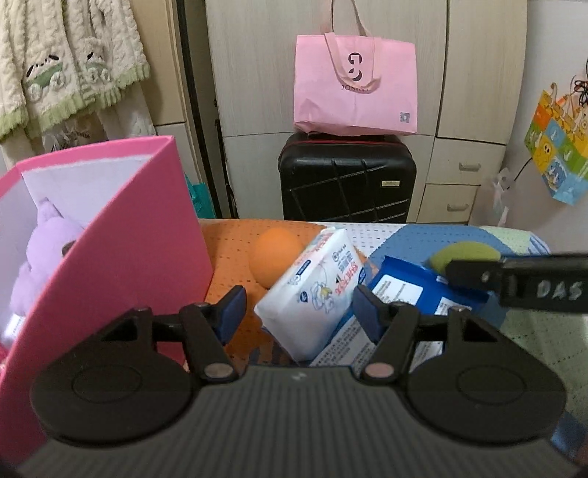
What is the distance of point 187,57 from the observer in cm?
48.1

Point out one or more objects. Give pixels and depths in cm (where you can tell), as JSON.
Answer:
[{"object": "white tissue pack", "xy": [312, 291], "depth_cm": 15.1}, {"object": "orange sponge", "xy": [276, 254], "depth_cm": 17.6}, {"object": "blue pack", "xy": [408, 294]}, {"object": "purple plush", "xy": [40, 250]}]

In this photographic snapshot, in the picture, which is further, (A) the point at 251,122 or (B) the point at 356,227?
(A) the point at 251,122

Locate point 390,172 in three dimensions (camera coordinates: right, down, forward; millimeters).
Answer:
(233, -136, 650)

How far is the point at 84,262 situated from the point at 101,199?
0.117 meters

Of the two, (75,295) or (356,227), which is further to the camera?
(356,227)

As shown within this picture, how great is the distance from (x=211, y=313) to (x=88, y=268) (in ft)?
0.173

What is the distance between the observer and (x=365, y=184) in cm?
67.2

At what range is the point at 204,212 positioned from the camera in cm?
90.4

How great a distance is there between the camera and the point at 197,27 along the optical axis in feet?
2.572

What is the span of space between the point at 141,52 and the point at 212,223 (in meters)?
0.795

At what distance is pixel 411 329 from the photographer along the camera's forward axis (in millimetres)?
80

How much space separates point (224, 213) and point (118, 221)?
1.085m

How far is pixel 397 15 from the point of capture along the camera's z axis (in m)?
0.571

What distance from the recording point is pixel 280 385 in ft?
0.174

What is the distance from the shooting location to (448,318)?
0.084 m

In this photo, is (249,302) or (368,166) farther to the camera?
(368,166)

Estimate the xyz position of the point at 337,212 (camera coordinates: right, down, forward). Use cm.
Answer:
(10.8, -3.9, 72.8)
